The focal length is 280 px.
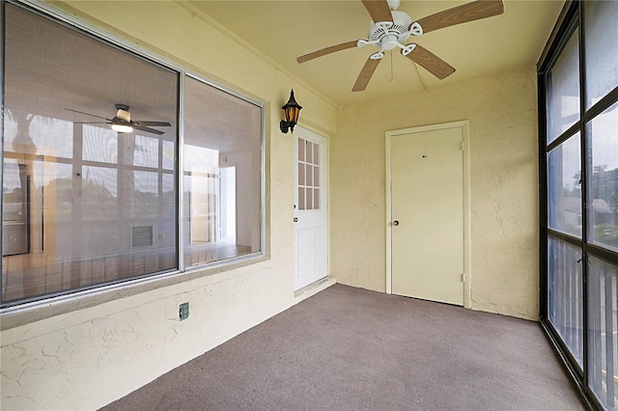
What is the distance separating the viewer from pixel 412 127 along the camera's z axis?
139 inches

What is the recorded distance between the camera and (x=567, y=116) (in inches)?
84.4

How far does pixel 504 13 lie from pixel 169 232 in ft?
9.83

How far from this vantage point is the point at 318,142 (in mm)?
4000

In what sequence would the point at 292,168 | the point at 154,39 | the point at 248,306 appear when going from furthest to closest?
the point at 292,168 > the point at 248,306 > the point at 154,39

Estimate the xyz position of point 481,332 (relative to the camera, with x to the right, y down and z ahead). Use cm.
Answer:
(159, 117, 259)

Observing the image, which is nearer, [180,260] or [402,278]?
[180,260]

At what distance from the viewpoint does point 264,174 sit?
9.52 feet

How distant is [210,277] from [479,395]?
2029mm

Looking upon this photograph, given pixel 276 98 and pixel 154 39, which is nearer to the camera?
pixel 154 39

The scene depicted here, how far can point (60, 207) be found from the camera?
1534 millimetres

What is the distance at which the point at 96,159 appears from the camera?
1.68 meters

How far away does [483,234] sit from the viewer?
10.3ft

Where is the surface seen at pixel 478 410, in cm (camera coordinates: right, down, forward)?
(97, 118, 161)

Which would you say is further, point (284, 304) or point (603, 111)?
point (284, 304)

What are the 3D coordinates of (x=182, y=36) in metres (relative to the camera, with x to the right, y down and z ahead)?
(-0.94, -1.26, 2.10)

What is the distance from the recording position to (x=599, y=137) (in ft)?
5.15

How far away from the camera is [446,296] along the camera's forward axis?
3324mm

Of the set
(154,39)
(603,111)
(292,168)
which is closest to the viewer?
(603,111)

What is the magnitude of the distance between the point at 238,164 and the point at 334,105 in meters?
1.97

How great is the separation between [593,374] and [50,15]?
366cm

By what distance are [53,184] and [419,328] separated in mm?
2973

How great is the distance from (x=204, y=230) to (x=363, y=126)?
2.60 m
